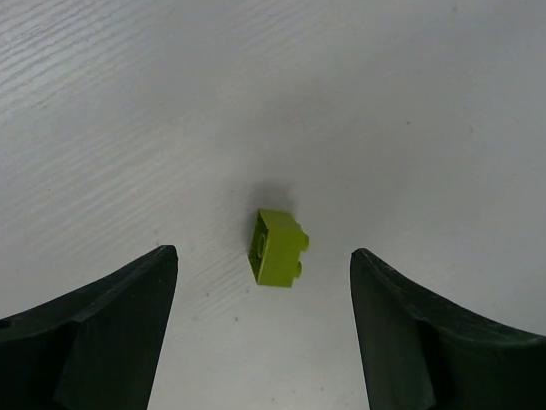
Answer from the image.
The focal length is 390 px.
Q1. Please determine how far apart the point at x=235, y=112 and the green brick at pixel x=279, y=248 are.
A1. 0.074 m

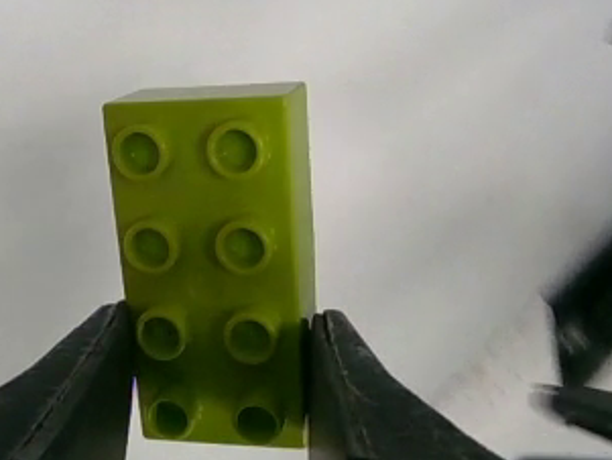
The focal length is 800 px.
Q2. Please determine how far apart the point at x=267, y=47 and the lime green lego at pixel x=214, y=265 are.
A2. 0.222 m

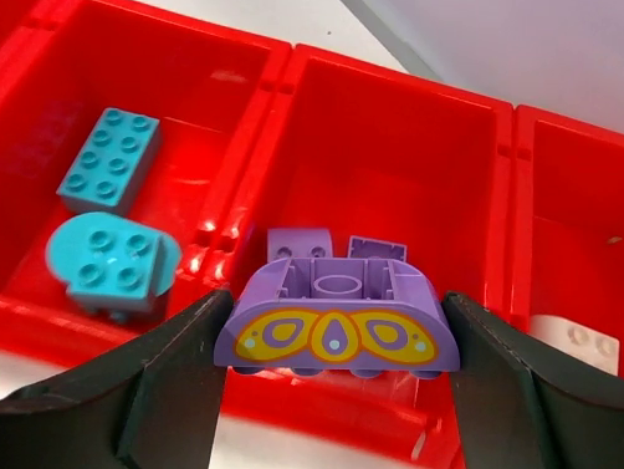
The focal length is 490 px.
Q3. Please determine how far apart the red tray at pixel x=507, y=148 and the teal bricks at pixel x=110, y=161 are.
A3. 0.208 m

